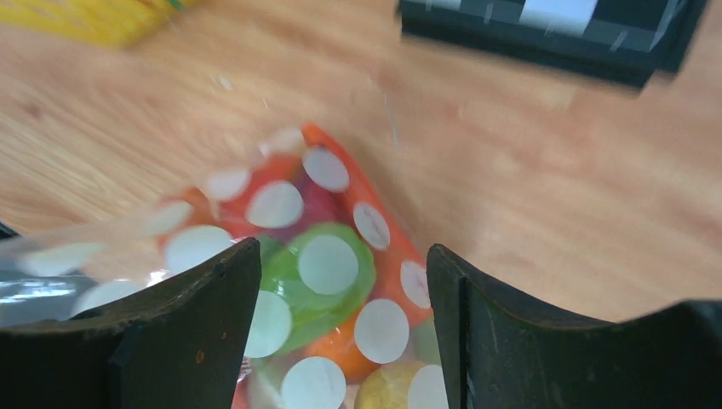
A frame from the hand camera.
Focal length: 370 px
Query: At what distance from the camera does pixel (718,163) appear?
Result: Roughly 22.0 centimetres from the viewpoint.
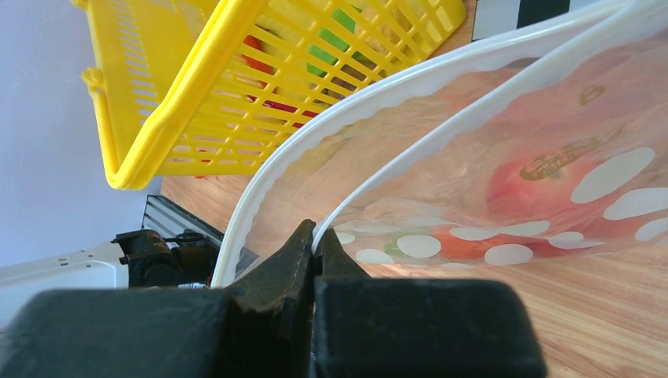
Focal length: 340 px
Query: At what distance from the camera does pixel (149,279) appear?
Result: Roughly 47.8 centimetres from the viewpoint.
